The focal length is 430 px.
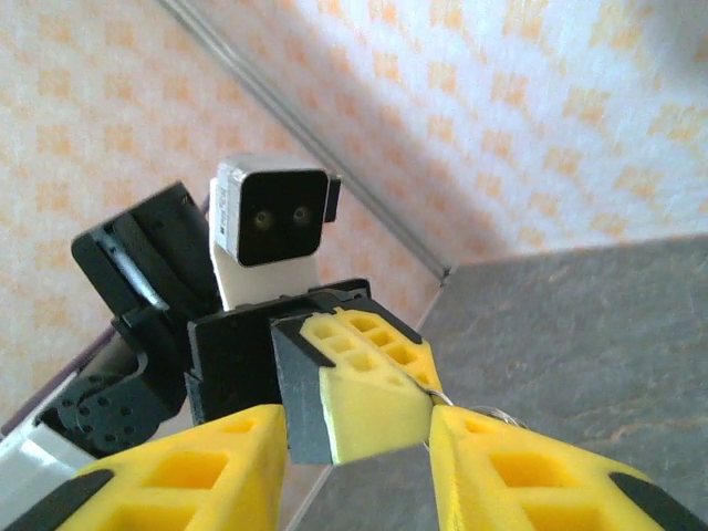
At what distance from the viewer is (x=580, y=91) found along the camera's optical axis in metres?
0.492

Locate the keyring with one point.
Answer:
(509, 419)

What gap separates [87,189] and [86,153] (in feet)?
0.204

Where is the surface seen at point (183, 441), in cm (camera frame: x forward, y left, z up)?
(7.3, 3.0, -3.1)

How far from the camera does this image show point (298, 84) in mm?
796

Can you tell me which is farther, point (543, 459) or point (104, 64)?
point (104, 64)

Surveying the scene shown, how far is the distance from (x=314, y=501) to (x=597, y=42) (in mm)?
780

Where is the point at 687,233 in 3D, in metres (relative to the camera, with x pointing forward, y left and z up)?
(0.549, -0.422, 0.036)

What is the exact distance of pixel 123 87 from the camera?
0.753 meters

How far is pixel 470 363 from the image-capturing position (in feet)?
2.262

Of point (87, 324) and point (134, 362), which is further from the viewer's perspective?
point (87, 324)

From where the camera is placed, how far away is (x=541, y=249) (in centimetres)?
75.3

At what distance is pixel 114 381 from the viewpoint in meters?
0.259

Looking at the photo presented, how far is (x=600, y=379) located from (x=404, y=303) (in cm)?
51.1

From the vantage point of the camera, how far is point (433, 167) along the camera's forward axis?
0.758 metres

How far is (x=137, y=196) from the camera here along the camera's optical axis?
2.467 ft

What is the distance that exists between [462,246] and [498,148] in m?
0.296

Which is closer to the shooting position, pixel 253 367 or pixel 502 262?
pixel 253 367
